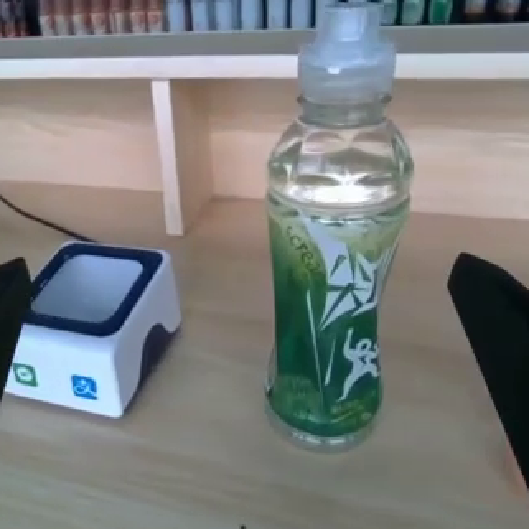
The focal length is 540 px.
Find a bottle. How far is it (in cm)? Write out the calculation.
Position in the image: (340, 159)
Edges: (268, 225), (402, 226)
Size in the image = sqrt((402 - 268)^2 + (226 - 225)^2) = 134 px
True size ≈ 5.8 cm
Distance from the camera = focal length * true size / size in the image = 540 * 5.8 / 134 = 23.4 cm
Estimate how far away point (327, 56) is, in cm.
20.3
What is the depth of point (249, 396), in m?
0.343
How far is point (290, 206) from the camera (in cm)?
22.7
